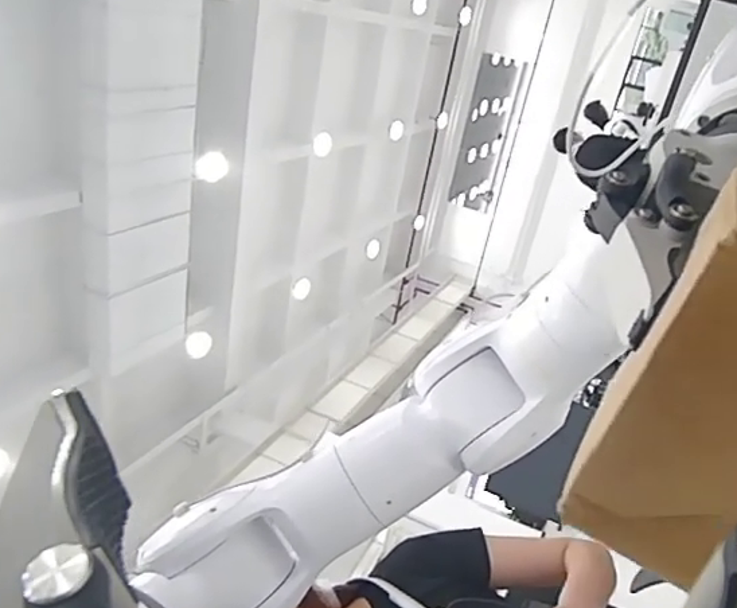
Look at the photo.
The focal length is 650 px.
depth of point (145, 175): 180.9in
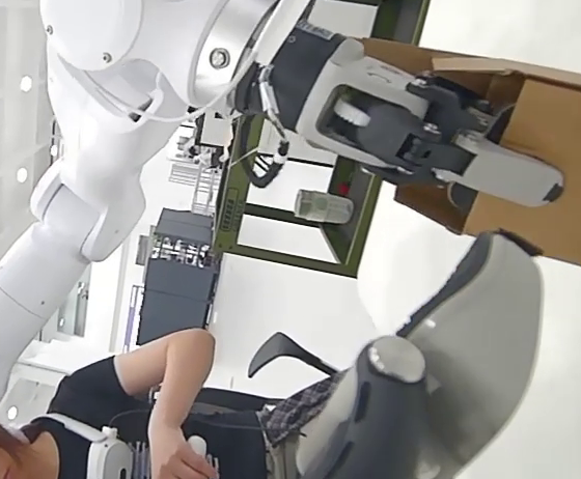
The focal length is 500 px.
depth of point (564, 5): 16.3in
